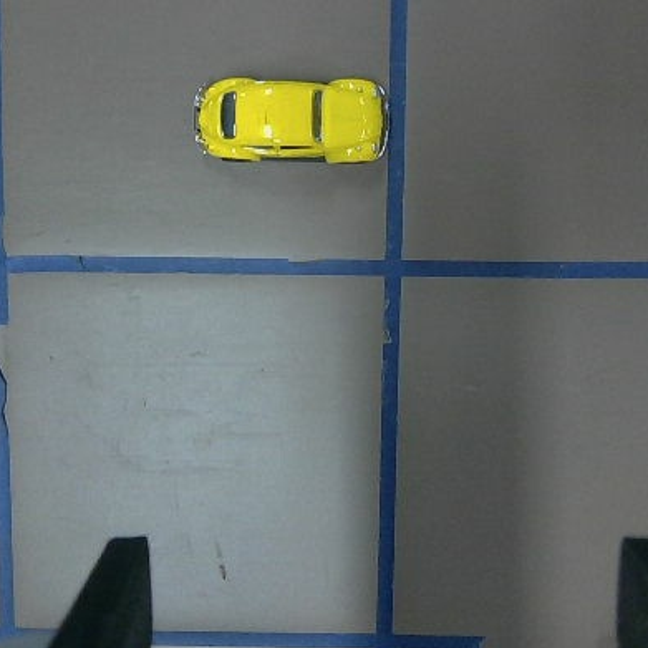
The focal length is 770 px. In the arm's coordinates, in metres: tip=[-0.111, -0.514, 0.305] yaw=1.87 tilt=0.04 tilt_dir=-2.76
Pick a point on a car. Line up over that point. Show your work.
Car: pixel (251, 120)
Going straight down, the gripper lands at: (346, 338)
Gap right in the picture ~ -0.051 m
Gap up in the picture ~ 0.130 m
Picture right, in the arm's axes = (cos(yaw), sin(yaw)) = (cos(1.87), sin(1.87)) = (-0.295, 0.956)
Picture up, in the arm's axes = (-sin(yaw), cos(yaw)) = (-0.956, -0.295)
Move = gap right * picture right + gap up * picture up = -0.051 * (-0.295, 0.956) + 0.130 * (-0.956, -0.295) = (-0.109, -0.087) m
Target = tip + move = (-0.111, -0.514) + (-0.109, -0.087) = (-0.220, -0.601) m
Length of the move = sqrt((-0.109)**2 + (-0.087)**2) = 0.139 m
Lined up before the move (within 0.02 m)? 0.139 >= 0.02, so no
